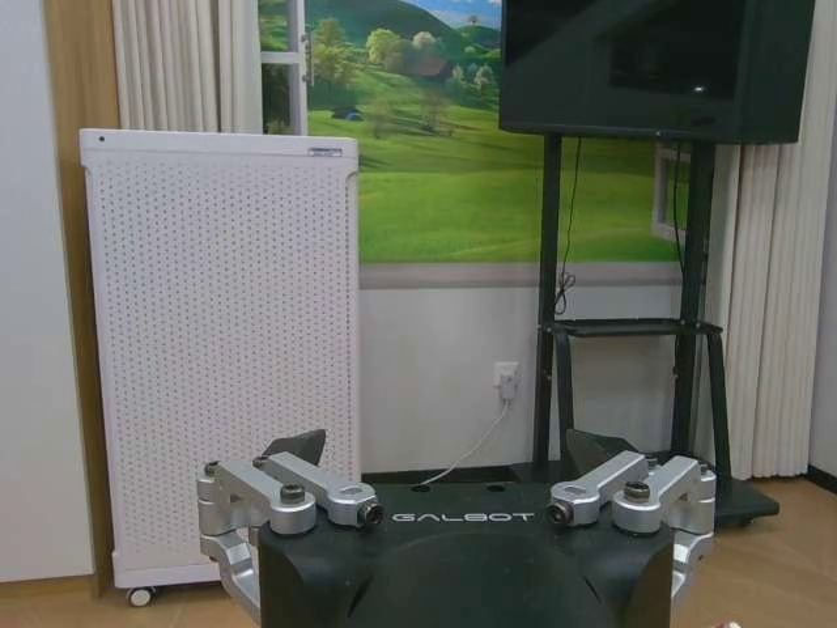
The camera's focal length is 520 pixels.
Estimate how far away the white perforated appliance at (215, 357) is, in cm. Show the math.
Physical size ~ 55.5 cm
Endpoints: (100, 359), (358, 356)
Apparent size = sqrt((358 - 100)**2 + (359 - 356)**2) = 258 px
Distance from the camera = focal length * physical size / apparent size = 520 * 55.5 / 258 = 111.9 cm
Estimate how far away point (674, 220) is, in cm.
179.9
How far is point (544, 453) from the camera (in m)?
1.713
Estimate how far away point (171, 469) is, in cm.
115.5
